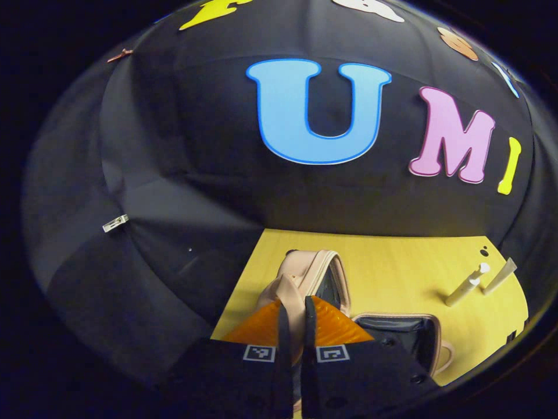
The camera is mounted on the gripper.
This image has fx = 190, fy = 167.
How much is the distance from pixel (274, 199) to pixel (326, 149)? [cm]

24.8 cm.

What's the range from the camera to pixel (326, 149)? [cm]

41.9 cm.

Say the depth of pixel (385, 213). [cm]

54.5 cm.

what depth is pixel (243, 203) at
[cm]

61.7 cm.

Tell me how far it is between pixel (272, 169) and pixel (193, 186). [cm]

28.3 cm.

